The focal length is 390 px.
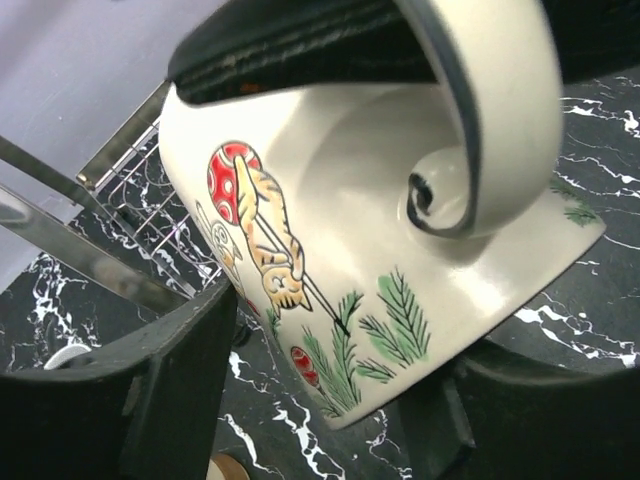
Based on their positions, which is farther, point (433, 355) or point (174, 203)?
point (174, 203)

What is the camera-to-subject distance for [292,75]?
2.51 inches

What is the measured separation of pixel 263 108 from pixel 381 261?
4.2 centimetres

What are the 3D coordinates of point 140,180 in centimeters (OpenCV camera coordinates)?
(-23.7, -8.5, 53.7)

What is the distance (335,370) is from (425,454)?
0.034m

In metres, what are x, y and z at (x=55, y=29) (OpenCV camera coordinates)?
(-0.305, -0.252, 0.459)

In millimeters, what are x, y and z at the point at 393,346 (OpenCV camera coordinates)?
(16, 21, 79)

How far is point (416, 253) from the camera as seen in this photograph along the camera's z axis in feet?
0.252

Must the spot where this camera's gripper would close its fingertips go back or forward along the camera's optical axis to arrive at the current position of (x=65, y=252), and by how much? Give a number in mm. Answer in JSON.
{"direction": "forward", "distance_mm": 91}

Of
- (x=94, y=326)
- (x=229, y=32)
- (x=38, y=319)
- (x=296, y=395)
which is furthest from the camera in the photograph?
(x=38, y=319)

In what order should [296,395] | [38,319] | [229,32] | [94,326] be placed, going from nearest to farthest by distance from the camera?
[229,32]
[296,395]
[94,326]
[38,319]

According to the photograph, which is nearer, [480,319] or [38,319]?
[480,319]

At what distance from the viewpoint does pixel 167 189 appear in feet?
1.672

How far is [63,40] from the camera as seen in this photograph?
1.537 feet

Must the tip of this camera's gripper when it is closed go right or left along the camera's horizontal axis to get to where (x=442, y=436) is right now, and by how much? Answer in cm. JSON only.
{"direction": "right", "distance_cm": 3.0}

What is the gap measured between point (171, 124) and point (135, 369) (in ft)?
0.206

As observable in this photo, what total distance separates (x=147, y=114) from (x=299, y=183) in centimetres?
48.3

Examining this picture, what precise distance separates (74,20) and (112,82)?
7.9 centimetres

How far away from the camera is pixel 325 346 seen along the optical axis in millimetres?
86

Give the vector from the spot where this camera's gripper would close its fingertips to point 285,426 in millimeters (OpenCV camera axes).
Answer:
(-21, 134, 176)

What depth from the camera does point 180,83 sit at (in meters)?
0.068

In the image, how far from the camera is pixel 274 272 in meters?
0.090

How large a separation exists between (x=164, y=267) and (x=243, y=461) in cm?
22.9

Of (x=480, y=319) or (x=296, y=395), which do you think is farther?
(x=296, y=395)

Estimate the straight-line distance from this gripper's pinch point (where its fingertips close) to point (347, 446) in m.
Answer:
0.209

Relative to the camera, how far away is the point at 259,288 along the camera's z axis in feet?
0.309

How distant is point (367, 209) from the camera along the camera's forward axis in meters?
0.080
